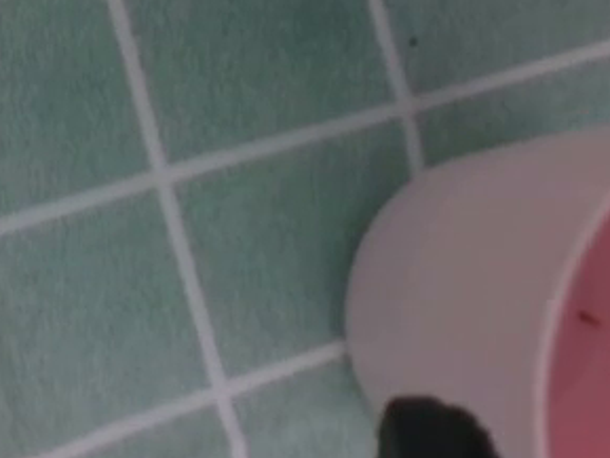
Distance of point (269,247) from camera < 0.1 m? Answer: No
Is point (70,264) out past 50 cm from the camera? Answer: No
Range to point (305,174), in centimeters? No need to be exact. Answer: 25 cm
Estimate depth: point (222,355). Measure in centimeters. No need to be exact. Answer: 25 cm
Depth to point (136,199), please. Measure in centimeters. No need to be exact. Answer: 24 cm
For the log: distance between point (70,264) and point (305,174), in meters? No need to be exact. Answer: 0.05 m
